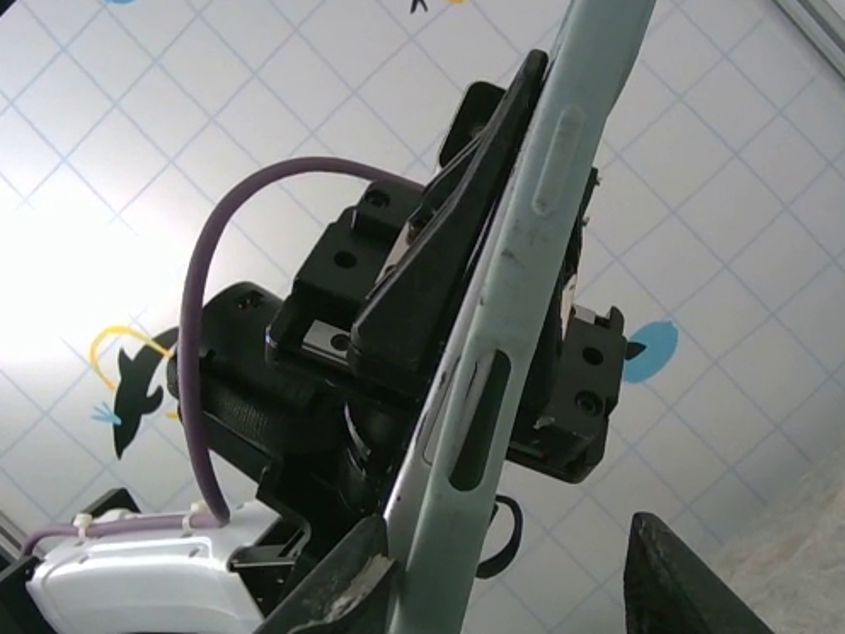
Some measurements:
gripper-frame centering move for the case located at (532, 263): 0.3 cm to the right; 3.4 cm up
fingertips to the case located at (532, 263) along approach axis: 2.3 cm
